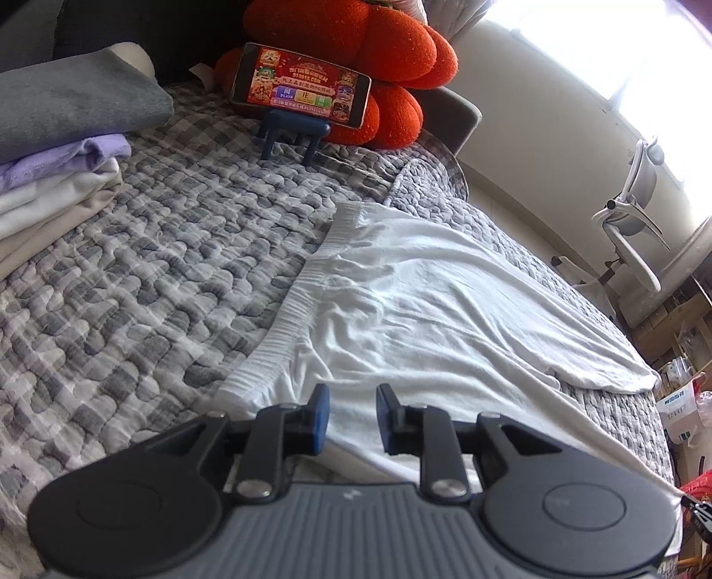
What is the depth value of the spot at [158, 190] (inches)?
Roughly 9.9 inches
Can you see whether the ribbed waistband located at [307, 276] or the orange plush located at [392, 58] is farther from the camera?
The orange plush
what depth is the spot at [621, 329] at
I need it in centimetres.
Roughly 170.3 centimetres
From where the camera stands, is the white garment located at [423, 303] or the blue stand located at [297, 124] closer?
The white garment
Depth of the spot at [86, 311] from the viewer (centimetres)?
Roughly 16.0 centimetres
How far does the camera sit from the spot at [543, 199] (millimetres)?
Roughly 1810 millimetres
